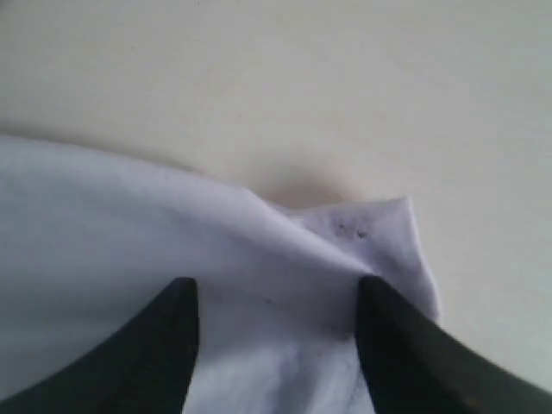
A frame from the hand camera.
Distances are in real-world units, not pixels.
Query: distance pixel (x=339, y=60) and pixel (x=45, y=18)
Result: 0.099 metres
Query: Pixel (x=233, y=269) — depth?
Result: 0.126 metres
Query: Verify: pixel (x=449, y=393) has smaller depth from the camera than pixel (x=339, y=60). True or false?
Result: true
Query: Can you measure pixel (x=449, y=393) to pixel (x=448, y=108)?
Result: 0.099 metres
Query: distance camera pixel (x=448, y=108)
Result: 0.140 metres
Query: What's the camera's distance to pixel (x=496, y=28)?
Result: 0.143 metres
